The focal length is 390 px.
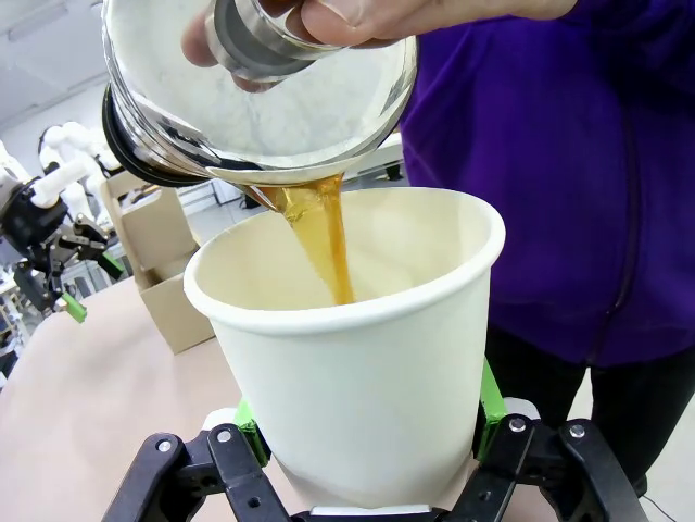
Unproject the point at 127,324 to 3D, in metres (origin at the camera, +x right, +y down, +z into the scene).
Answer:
(-0.353, 0.089, 0.562)

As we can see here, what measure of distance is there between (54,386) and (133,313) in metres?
0.196

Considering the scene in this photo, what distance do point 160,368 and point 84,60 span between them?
5.015 metres

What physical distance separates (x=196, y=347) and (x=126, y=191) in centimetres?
21.6

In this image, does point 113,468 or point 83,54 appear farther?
point 83,54

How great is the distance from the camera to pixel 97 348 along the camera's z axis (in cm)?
51.4

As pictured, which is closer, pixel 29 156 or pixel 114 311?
pixel 114 311

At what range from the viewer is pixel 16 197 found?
32.6 cm

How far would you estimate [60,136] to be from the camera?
155.6 centimetres

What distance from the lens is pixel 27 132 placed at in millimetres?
4326

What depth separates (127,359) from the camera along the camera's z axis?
1.513ft

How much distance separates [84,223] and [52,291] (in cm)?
11.7

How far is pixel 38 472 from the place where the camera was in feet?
0.923

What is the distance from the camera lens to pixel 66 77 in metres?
3.790

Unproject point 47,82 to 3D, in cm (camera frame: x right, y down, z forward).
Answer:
(-376.9, -234.1, 349.2)

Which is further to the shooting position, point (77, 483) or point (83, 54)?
point (83, 54)

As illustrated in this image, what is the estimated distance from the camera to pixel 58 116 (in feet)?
14.835
